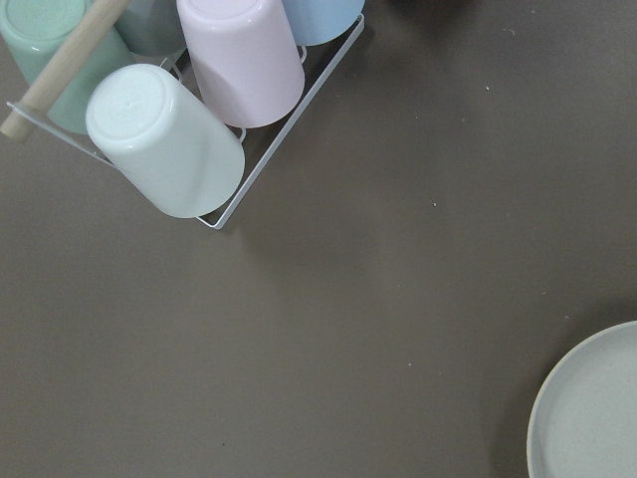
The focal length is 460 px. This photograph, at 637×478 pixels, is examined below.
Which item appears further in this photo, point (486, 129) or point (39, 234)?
point (39, 234)

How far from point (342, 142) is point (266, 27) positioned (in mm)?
153

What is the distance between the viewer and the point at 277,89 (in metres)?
0.301

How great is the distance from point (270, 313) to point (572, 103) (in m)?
0.310

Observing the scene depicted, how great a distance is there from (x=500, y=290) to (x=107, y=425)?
1.141 ft

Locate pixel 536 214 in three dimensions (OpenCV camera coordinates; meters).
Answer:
(0.179, -0.022, 0.380)

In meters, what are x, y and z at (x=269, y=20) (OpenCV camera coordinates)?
(-0.028, -0.125, 0.262)

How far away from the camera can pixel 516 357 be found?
0.370m

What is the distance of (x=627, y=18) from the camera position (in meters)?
0.391

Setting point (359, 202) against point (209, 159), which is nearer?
point (209, 159)

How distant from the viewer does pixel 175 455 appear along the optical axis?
1.265 ft

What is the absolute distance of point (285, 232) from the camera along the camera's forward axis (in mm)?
399

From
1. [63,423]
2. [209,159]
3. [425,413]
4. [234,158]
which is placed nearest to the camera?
[209,159]

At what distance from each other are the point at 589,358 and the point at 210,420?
30.6 cm

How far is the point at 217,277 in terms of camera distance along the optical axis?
0.400m

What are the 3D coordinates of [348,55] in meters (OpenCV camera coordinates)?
(0.027, -0.166, 0.411)

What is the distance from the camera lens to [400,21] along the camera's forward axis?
410mm

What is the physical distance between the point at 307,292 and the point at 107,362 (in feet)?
0.602

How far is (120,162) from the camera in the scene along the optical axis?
0.260m

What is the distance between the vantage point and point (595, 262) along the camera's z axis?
372 mm

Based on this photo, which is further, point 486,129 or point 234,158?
point 486,129

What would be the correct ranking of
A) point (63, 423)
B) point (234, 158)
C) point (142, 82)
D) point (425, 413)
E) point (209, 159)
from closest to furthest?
1. point (142, 82)
2. point (209, 159)
3. point (234, 158)
4. point (425, 413)
5. point (63, 423)

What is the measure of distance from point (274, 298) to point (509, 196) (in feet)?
0.701
